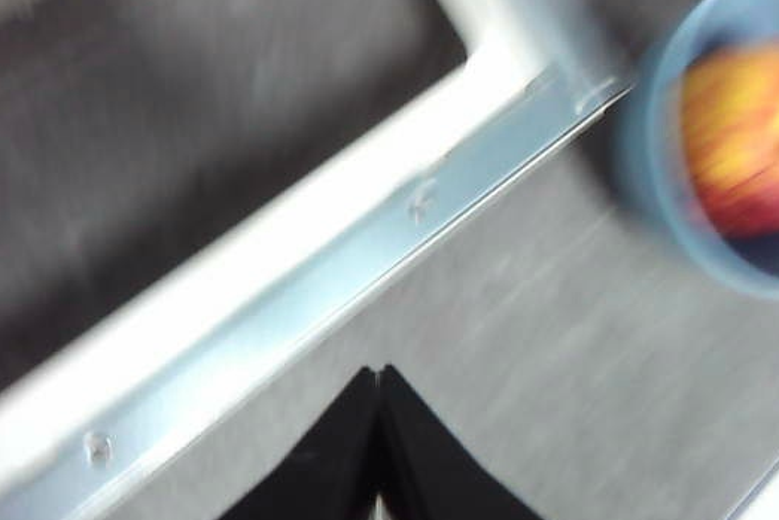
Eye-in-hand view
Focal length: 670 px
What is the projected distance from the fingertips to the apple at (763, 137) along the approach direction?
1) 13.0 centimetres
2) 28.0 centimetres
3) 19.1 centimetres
1) 13.0 centimetres
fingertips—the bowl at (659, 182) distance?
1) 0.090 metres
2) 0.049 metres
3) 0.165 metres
3) 0.165 metres
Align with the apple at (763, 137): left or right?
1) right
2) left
1) right
